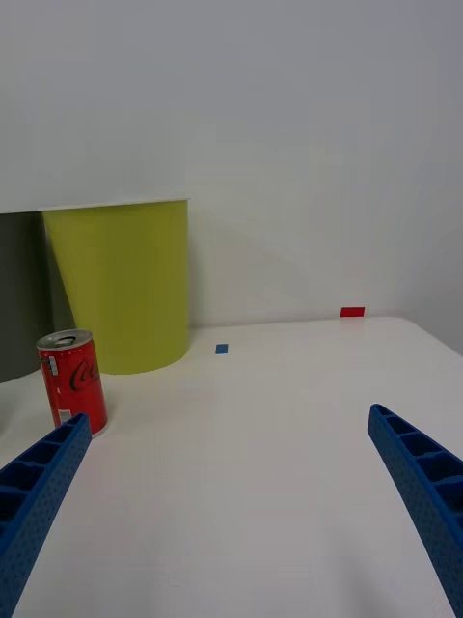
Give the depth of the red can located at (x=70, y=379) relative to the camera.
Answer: Approximately 36.1 cm.
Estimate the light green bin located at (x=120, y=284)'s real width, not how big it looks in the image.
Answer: I'd say 17.1 cm.
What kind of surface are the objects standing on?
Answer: They are standing on a smooth white surface.
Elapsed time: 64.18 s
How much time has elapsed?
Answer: The elapsed time is 64.18 s.
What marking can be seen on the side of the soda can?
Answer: The can has dark cursive lettering on its side.
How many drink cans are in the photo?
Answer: There is one drink can.
